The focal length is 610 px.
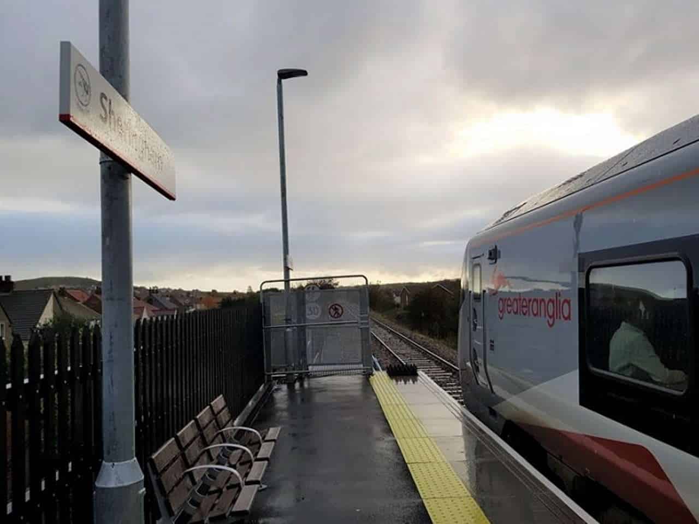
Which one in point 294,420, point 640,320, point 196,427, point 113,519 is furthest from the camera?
point 294,420

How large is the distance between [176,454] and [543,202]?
4396mm

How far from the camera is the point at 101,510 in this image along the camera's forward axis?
3445mm

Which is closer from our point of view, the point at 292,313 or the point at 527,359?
the point at 527,359

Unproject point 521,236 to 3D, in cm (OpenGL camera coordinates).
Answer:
(192, 28, -679)

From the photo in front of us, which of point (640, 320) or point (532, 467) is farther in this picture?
point (532, 467)

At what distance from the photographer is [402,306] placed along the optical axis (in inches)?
2640

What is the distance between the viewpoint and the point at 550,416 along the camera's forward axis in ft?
18.9

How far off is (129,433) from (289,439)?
14.3 ft

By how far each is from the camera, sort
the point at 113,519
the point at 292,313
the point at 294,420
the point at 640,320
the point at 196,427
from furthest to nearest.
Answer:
the point at 292,313 → the point at 294,420 → the point at 196,427 → the point at 640,320 → the point at 113,519

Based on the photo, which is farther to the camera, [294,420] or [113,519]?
[294,420]

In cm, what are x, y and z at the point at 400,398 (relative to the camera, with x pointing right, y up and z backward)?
(85, -228, -1018)

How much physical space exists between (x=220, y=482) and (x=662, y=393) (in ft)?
11.4

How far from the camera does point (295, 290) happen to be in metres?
13.0

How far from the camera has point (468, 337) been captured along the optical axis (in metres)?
9.23

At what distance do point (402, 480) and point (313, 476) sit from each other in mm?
893

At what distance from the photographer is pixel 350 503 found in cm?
527

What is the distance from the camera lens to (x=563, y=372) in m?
5.45

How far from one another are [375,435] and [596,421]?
3.43m

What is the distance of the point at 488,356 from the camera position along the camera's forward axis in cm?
792

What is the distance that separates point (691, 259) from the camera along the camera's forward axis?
3.72 meters

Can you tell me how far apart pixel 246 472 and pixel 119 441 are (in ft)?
7.71

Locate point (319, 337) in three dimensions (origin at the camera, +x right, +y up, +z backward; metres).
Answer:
(-0.65, -1.61, -12.94)
